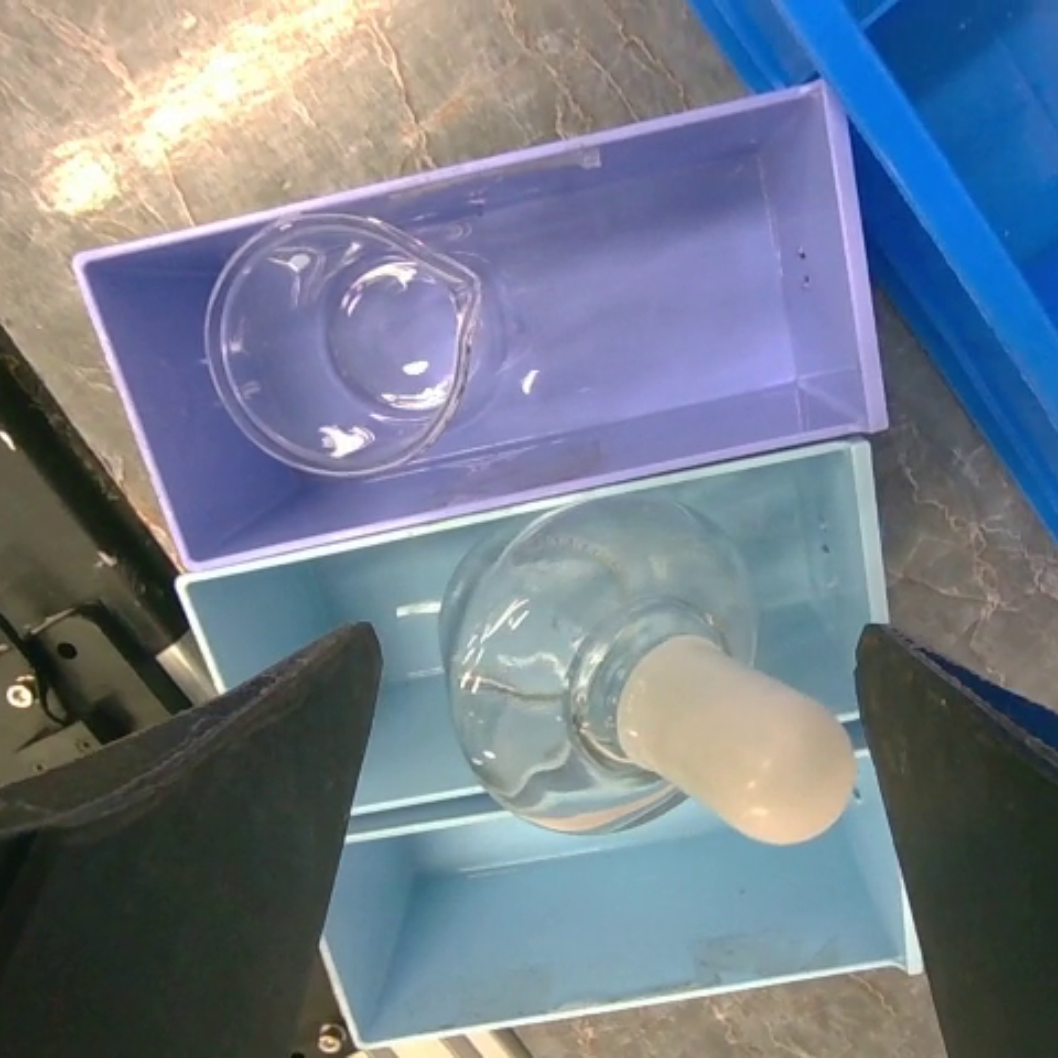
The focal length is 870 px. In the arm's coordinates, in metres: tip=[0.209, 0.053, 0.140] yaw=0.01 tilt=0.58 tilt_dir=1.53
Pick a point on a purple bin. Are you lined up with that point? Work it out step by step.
Purple bin: pixel (671, 258)
Spot straight below the gripper: (605, 483)
Gap right in the image ≈ 0.020 m
Gap up in the image ≈ 0.068 m
Image right, in the arm's axes = (cos(yaw), sin(yaw)) = (cos(0.01), sin(0.01)) = (1.000, 0.010)
Image up, in the arm's axes = (-sin(yaw), cos(yaw)) = (-0.010, 1.000)
Move = gap right × image right + gap up × image up = 0.020 × (1.000, 0.010) + 0.068 × (-0.010, 1.000) = (0.019, 0.068) m
Target = tip + move = (0.209, 0.053) + (0.019, 0.068) = (0.228, 0.121) m
Length of the move = √(0.019² + 0.068²) = 0.071 m
Lined up (within 0.02 m)? 0.071 ≥ 0.02, so no
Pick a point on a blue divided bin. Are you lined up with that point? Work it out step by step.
Blue divided bin: pixel (470, 920)
Spot straight below the gripper: (605, 483)
Gap right in the image ≈ -0.049 m
Gap up in the image ≈ -0.147 m
Image right, in the arm's axes = (cos(yaw), sin(yaw)) = (cos(0.01), sin(0.01)) = (1.000, 0.010)
Image up, in the arm's axes = (-sin(yaw), cos(yaw)) = (-0.010, 1.000)
Move = gap right × image right + gap up × image up = -0.049 × (1.000, 0.010) + (-0.147) × (-0.010, 1.000) = (-0.048, -0.147) m
Target = tip + move = (0.209, 0.053) + (-0.048, -0.147) = (0.161, -0.094) m
Length of the move = √((-0.048)² + (-0.147)²) = 0.155 m
Lined up (within 0.02 m)? 0.155 ≥ 0.02, so no
